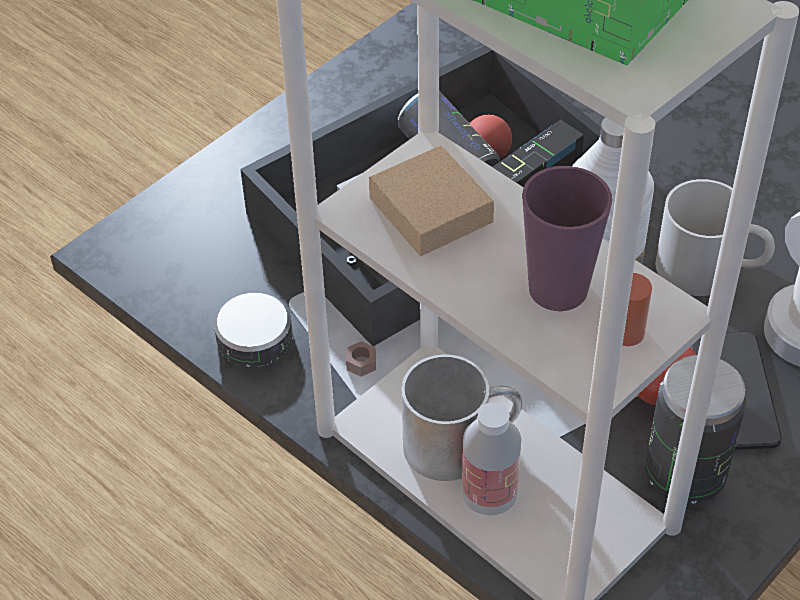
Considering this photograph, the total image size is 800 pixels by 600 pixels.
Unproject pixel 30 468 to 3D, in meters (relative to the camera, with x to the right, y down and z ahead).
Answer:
(-0.616, 0.281, 2.525)

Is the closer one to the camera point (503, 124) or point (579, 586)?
point (579, 586)

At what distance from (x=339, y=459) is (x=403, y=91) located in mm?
503

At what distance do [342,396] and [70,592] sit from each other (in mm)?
929

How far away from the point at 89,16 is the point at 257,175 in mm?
1704

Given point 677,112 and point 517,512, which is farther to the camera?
point 677,112

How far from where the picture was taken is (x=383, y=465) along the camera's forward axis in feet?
5.128

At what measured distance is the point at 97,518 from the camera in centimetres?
245.8

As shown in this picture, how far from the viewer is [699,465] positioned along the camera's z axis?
1484 mm

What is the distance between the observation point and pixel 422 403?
62.11 inches

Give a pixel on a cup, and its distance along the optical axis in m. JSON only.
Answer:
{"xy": [562, 247], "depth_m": 1.206}

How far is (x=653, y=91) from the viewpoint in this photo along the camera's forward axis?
980 millimetres

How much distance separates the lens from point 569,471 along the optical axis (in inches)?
61.20

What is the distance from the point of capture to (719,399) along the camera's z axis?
1.443m

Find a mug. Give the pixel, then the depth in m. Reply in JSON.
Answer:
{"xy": [692, 250], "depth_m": 1.673}

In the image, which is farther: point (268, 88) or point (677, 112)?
point (268, 88)

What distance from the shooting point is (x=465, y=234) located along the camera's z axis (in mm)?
1335

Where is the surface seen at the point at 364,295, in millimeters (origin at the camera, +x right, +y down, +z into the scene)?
(-38, -5, 1633)

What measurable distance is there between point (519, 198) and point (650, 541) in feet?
1.255
